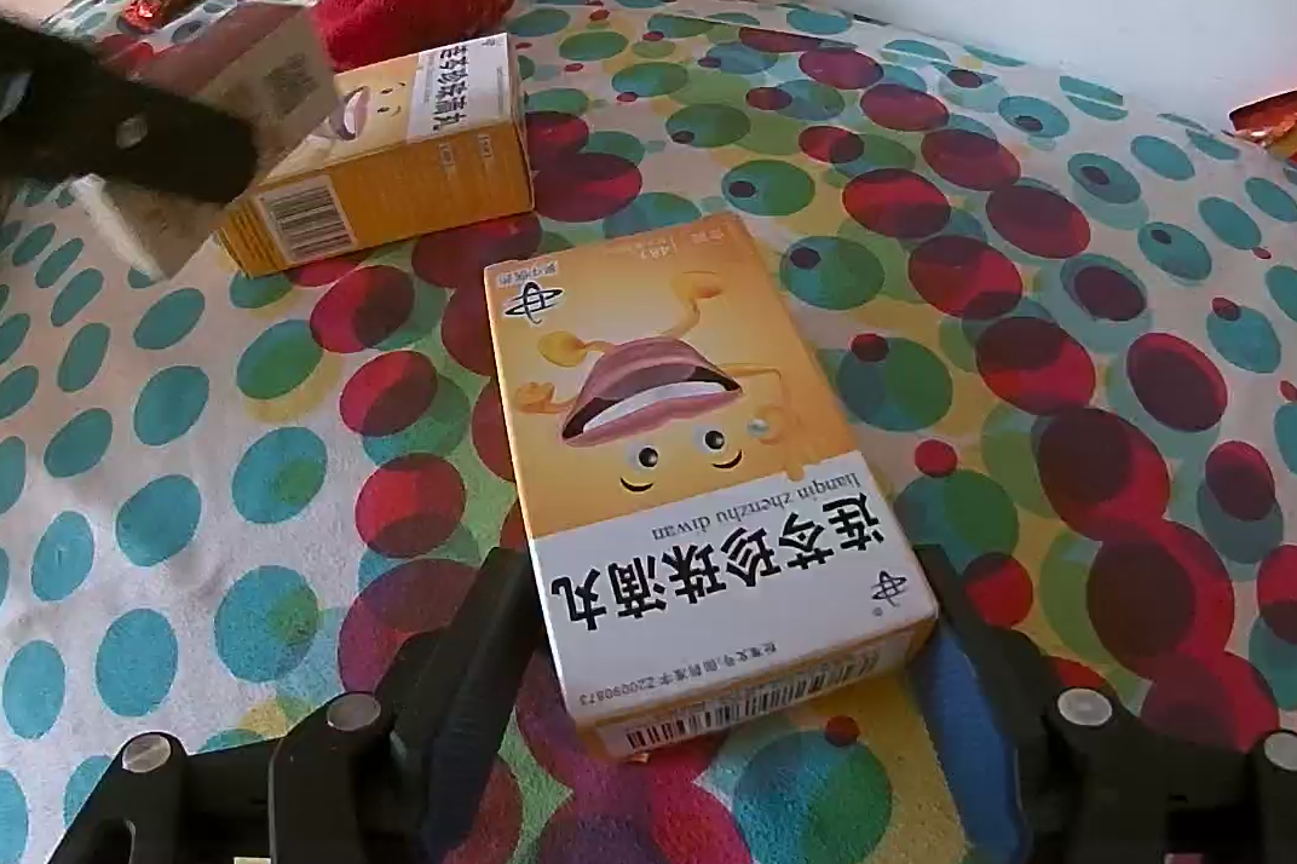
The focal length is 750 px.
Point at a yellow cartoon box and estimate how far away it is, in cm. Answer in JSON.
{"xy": [721, 556], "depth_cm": 9.7}
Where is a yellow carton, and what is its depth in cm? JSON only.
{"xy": [419, 151], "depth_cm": 16.4}
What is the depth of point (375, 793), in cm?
6.5
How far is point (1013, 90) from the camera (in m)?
0.23
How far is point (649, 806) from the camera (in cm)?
10.1
